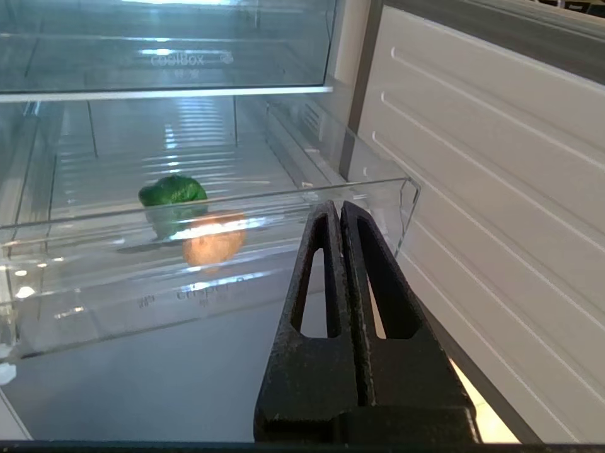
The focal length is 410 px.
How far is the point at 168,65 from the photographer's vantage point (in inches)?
21.36

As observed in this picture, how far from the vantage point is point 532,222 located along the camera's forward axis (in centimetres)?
37.5

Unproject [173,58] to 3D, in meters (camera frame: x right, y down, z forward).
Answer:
(-0.171, -0.223, 0.540)

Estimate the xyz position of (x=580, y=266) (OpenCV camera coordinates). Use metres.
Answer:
(0.235, 0.034, 0.341)

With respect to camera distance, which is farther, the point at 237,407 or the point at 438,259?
the point at 237,407

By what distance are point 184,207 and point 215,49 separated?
11.04 inches

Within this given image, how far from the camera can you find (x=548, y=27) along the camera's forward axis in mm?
334

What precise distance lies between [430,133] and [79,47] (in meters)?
0.431

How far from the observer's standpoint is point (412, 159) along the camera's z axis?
50.2 centimetres

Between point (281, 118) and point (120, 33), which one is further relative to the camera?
point (281, 118)

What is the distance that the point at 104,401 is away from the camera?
72.2 cm

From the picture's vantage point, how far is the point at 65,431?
72.2 centimetres

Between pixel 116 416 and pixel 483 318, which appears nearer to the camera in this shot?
pixel 483 318

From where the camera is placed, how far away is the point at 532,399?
407 millimetres

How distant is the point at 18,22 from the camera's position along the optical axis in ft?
1.496

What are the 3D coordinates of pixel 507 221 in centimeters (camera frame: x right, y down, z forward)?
(20.2, -0.5, 40.0)

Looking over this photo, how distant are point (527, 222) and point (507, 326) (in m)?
0.116

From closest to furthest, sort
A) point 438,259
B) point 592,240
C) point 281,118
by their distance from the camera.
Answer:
point 592,240
point 438,259
point 281,118

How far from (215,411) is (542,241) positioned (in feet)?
2.447

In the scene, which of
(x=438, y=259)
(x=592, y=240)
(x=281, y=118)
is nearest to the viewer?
(x=592, y=240)

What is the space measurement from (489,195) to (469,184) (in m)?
0.027

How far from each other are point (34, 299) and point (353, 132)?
45.0 cm

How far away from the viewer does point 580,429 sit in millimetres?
366
